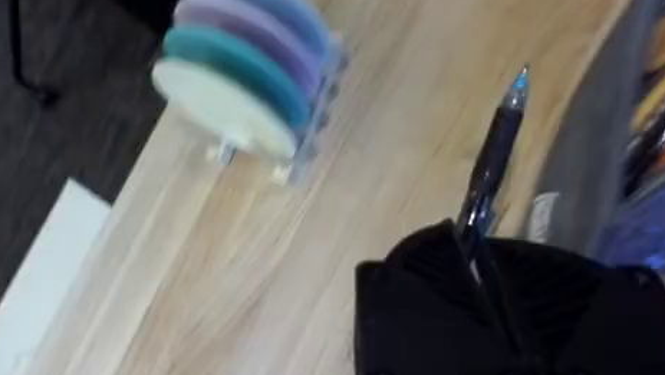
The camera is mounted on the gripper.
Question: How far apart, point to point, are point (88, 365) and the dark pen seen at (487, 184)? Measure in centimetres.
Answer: 40.5 cm

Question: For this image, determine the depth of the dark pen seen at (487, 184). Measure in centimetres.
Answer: 19.5 cm

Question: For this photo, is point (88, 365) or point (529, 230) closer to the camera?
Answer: point (529, 230)

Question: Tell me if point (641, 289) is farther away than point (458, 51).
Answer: no

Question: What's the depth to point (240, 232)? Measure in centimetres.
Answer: 43.6 cm

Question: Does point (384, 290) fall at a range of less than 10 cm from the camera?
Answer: no

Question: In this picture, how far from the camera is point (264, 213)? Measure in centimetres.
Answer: 43.3 cm

